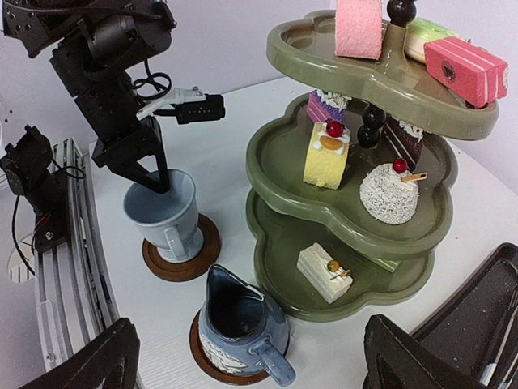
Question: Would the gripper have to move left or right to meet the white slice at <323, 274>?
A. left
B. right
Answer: B

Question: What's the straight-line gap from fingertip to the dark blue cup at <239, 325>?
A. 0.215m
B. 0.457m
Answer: A

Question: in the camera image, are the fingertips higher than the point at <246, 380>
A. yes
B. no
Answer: A

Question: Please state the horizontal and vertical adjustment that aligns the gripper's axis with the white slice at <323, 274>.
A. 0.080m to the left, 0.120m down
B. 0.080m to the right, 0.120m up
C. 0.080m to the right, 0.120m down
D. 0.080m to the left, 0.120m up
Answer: C

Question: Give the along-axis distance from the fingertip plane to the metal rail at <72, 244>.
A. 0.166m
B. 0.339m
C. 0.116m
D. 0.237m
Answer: D

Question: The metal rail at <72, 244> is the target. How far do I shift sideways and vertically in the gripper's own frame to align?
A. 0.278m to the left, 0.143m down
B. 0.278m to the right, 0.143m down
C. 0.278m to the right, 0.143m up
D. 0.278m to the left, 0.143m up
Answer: A

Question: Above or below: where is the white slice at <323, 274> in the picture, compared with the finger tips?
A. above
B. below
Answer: A

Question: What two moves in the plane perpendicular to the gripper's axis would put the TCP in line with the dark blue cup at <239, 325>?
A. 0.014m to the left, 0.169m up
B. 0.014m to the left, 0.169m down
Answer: B

